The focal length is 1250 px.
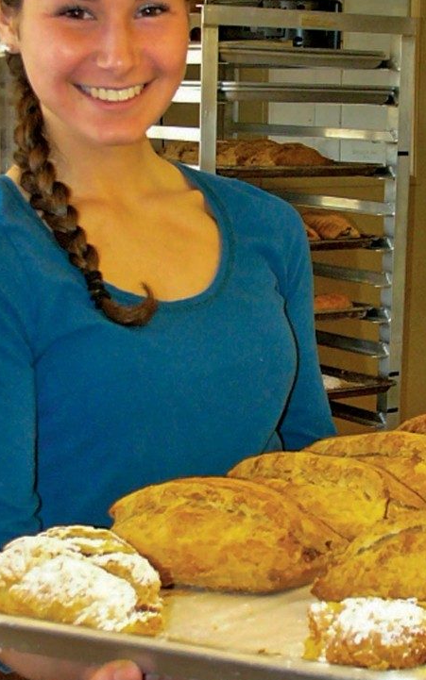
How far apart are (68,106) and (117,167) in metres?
0.12

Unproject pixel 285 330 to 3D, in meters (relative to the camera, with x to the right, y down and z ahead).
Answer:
(0.07, -0.01, 1.24)

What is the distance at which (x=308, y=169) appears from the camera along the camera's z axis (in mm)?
3013

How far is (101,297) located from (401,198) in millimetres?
2168

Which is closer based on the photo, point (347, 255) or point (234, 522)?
point (234, 522)

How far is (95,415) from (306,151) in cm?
218

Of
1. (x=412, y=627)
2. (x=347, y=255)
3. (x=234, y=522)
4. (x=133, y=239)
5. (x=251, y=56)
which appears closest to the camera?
(x=412, y=627)

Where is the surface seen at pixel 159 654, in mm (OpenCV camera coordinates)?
(-34, 198, 789)

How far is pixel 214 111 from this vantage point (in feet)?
9.50

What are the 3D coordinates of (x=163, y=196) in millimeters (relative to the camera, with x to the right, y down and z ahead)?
(-50, -146, 1270)

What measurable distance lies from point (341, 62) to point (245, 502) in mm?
2177

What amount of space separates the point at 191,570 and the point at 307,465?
0.19 metres

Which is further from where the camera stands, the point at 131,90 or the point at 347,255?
the point at 347,255

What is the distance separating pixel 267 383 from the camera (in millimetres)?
1195

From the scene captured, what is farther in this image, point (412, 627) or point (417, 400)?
point (417, 400)

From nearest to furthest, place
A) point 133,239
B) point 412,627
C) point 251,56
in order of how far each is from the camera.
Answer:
point 412,627
point 133,239
point 251,56

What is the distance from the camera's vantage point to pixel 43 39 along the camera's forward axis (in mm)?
1082

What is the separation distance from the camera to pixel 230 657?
2.47 ft

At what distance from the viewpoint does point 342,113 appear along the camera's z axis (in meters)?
4.04

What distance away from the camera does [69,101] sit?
3.64 feet

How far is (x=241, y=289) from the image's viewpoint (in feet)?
3.95

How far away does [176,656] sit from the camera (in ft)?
2.55

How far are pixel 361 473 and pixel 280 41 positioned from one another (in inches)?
81.6
